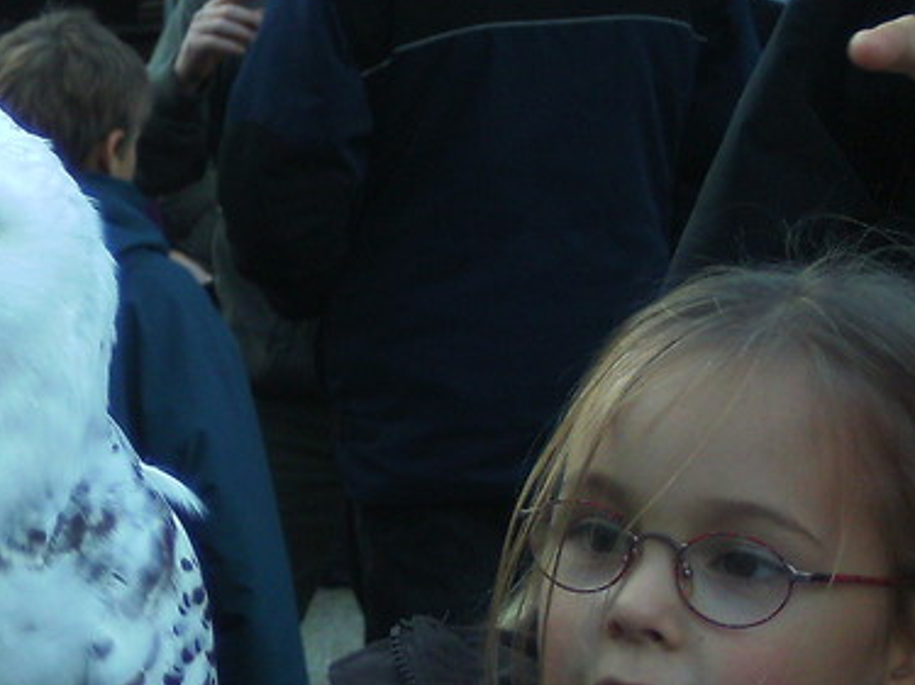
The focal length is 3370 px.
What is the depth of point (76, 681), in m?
1.182
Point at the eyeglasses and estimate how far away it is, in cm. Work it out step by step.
Pixel: (699, 564)
Edge pixels: (533, 539), (899, 583)
Span in pixels = √((899 - 533)² + (583 - 539)²) = 369 px
Real span ≈ 14.6 cm
Distance = focal length × real span / span in pixels = 3370 × 14.6 / 369 = 133.3 cm
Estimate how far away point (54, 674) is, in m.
1.175
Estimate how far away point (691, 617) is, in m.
1.320
